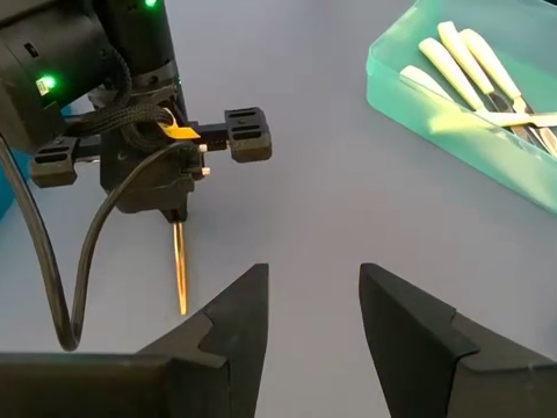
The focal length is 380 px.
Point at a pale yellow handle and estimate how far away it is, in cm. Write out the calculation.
Position in the image: (433, 50)
Opposite edges: (424, 39), (484, 108)
Apparent span = sqrt((484 - 424)**2 + (108 - 39)**2) = 91 px
Physical span ~ 11.1 cm
Depth = focal length * physical span / apparent span = 380 * 11.1 / 91 = 46.4 cm
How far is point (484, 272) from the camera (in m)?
0.359
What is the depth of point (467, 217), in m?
0.382
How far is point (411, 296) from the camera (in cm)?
8.2
